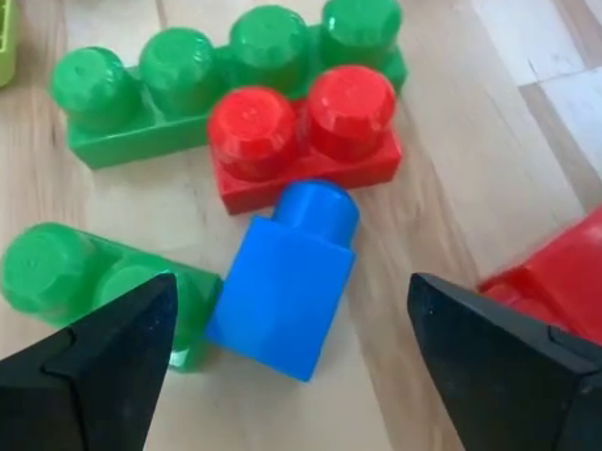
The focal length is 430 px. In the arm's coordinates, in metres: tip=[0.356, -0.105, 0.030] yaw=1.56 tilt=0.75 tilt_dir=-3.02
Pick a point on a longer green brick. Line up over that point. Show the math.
Longer green brick: at (219, 79)
Spot straight below the gripper: (300, 299)
Offset right in the image ≈ -0.025 m
Offset up in the image ≈ 0.077 m
Image right, in the arm's axes = (cos(yaw), sin(yaw)) = (cos(1.56), sin(1.56)) = (0.011, 1.000)
Image up, in the arm's axes = (-sin(yaw), cos(yaw)) = (-1.000, 0.011)
Move = offset right · image right + offset up · image up = -0.025 · (0.011, 1.000) + 0.077 · (-1.000, 0.011) = (-0.077, -0.024) m
Target = tip + move = (0.356, -0.105) + (-0.077, -0.024) = (0.279, -0.129) m
Distance to move = √((-0.077)² + (-0.024)²) = 0.081 m
Lined up before the move (within 0.02 m)? 0.081 ≥ 0.02, so no
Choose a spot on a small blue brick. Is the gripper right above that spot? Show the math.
Small blue brick: at (284, 288)
Spot straight below the gripper: (300, 299)
Offset right in the image ≈ -0.004 m
Offset up in the image ≈ 0.003 m
Image right, in the arm's axes = (cos(yaw), sin(yaw)) = (cos(1.56), sin(1.56)) = (0.011, 1.000)
Image up, in the arm's axes = (-sin(yaw), cos(yaw)) = (-1.000, 0.011)
Move = offset right · image right + offset up · image up = -0.004 · (0.011, 1.000) + 0.003 · (-1.000, 0.011) = (-0.003, -0.004) m
Target = tip + move = (0.356, -0.105) + (-0.003, -0.004) = (0.353, -0.109) m
Distance to move = √((-0.003)² + (-0.004)²) = 0.005 m
Lined up (within 0.02 m)? 0.005 < 0.02, so yes
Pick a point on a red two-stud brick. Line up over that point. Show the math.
Red two-stud brick: at (304, 131)
Spot straight below the gripper: (300, 299)
Offset right in the image ≈ 0.003 m
Offset up in the image ≈ 0.057 m
Image right, in the arm's axes = (cos(yaw), sin(yaw)) = (cos(1.56), sin(1.56)) = (0.011, 1.000)
Image up, in the arm's axes = (-sin(yaw), cos(yaw)) = (-1.000, 0.011)
Move = offset right · image right + offset up · image up = 0.003 · (0.011, 1.000) + 0.057 · (-1.000, 0.011) = (-0.057, 0.004) m
Target = tip + move = (0.356, -0.105) + (-0.057, 0.004) = (0.299, -0.101) m
Distance to move = √((-0.057)² + 0.004²) = 0.057 m
Lined up before the move (within 0.02 m)? 0.057 ≥ 0.02, so no
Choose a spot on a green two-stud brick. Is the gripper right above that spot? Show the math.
Green two-stud brick: at (81, 275)
Spot straight below the gripper: (300, 299)
Offset right in the image ≈ -0.062 m
Offset up in the image ≈ 0.007 m
Image right, in the arm's axes = (cos(yaw), sin(yaw)) = (cos(1.56), sin(1.56)) = (0.011, 1.000)
Image up, in the arm's axes = (-sin(yaw), cos(yaw)) = (-1.000, 0.011)
Move = offset right · image right + offset up · image up = -0.062 · (0.011, 1.000) + 0.007 · (-1.000, 0.011) = (-0.008, -0.062) m
Target = tip + move = (0.356, -0.105) + (-0.008, -0.062) = (0.348, -0.167) m
Distance to move = √((-0.008)² + (-0.062)²) = 0.063 m
Lined up (within 0.02 m)? 0.063 ≥ 0.02, so no
